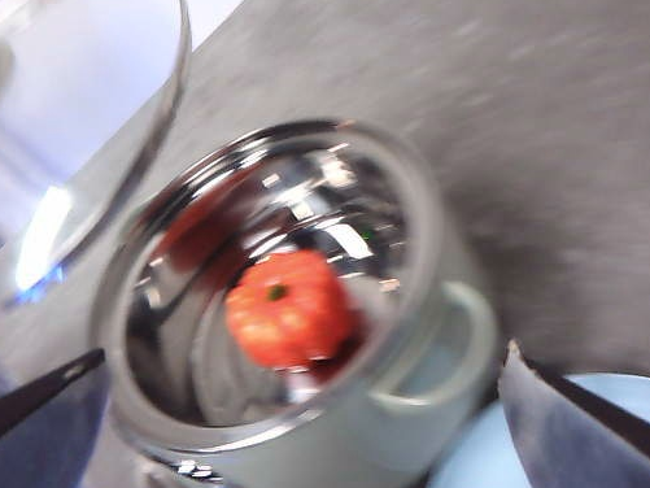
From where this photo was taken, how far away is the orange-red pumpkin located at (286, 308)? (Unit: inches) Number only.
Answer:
14.0
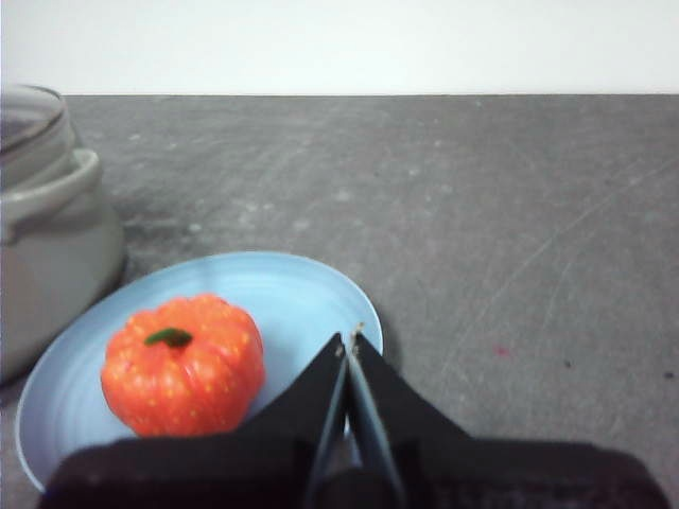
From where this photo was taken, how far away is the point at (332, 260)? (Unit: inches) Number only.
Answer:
15.3
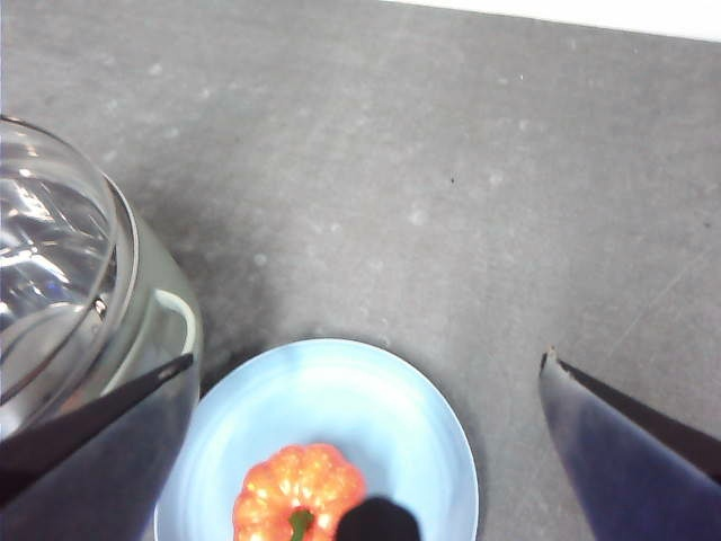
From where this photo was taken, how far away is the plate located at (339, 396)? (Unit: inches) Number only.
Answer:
14.4
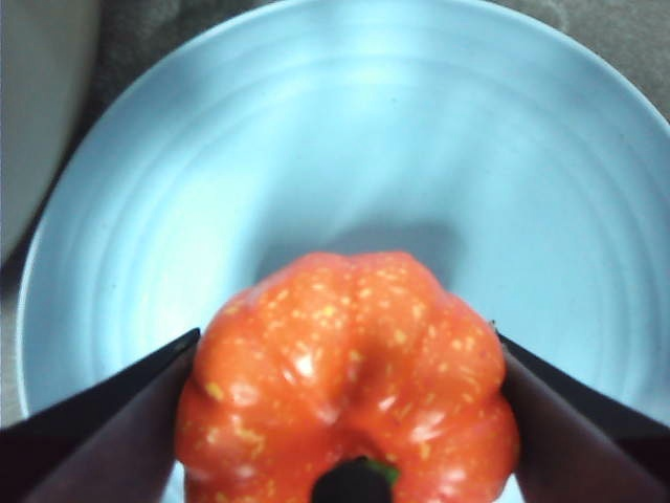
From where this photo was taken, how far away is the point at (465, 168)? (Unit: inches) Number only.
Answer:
6.0
